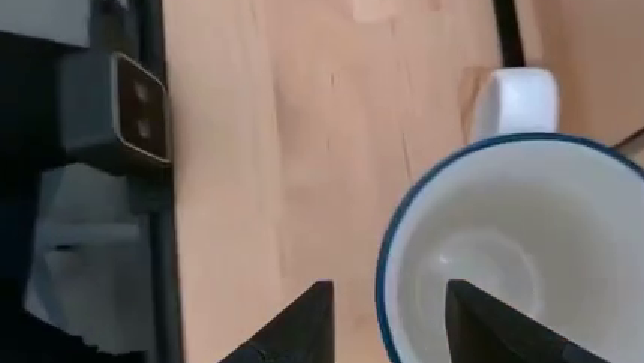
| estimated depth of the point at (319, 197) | 0.236 m. |
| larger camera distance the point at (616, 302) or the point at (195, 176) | The point at (195, 176). |
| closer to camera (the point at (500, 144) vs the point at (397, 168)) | The point at (500, 144). |
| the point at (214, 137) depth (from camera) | 0.251 m. |
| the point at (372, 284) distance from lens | 0.223 m. |
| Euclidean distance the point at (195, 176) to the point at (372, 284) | 0.103 m. |
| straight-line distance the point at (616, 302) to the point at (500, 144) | 0.059 m. |
